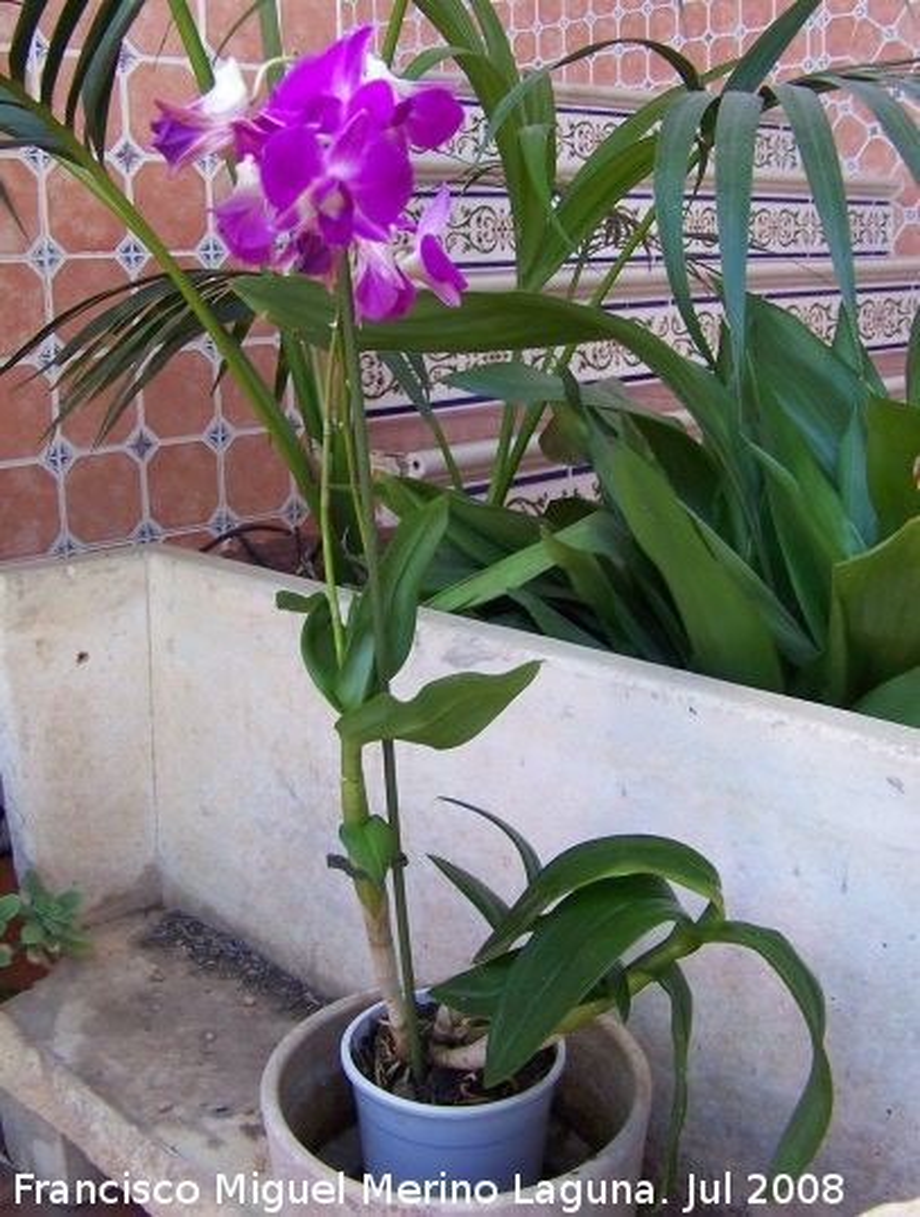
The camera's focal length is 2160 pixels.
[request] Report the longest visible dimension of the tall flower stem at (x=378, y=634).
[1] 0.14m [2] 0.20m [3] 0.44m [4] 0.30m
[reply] 3
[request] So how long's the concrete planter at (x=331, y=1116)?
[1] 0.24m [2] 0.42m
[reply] 1
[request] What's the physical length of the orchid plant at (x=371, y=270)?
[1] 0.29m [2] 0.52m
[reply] 2
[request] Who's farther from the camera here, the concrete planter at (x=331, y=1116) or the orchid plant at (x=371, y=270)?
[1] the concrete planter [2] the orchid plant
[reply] 1
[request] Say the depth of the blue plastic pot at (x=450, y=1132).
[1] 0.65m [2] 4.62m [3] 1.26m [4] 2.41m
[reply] 3
